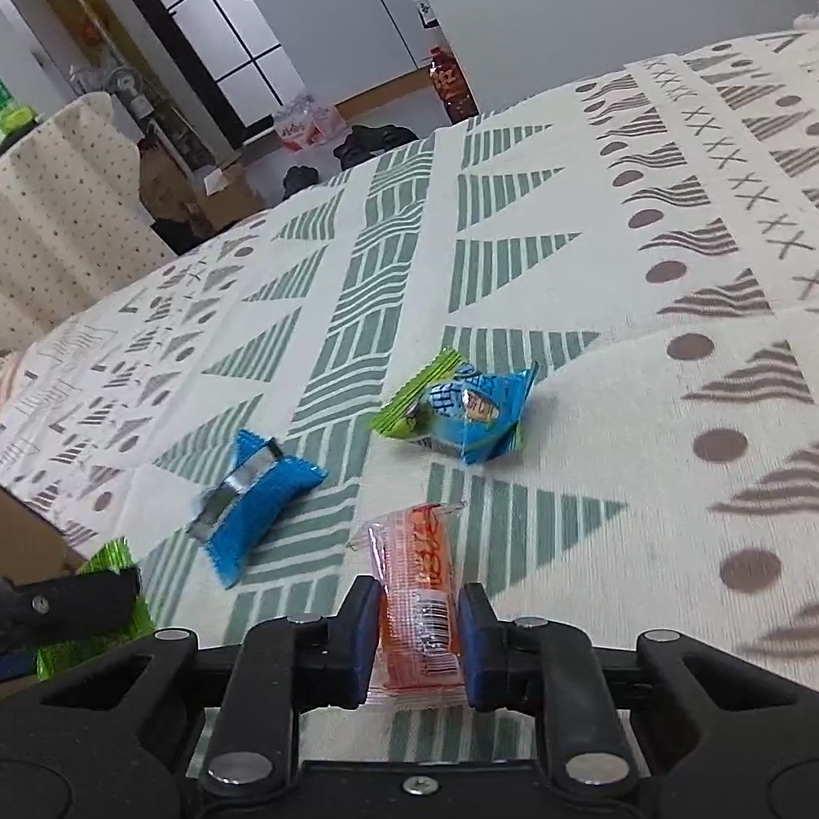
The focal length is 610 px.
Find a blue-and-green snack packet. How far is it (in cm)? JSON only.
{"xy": [460, 411], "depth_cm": 20.9}
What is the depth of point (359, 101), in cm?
230.4
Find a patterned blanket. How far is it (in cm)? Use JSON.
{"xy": [772, 264], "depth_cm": 20.8}
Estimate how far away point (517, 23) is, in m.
1.13
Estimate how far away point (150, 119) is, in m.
2.54
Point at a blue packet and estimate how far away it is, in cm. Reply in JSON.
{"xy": [238, 511], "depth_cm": 23.0}
